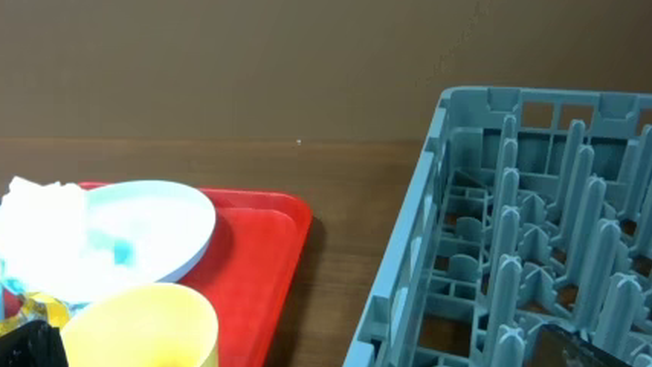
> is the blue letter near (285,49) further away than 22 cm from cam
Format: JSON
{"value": null}
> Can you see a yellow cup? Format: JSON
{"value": true}
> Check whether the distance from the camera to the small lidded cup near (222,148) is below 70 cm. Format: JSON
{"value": null}
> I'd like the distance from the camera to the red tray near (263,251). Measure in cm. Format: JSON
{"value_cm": 42.7}
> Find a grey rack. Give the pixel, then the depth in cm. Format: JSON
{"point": [603, 228], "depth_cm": 29.0}
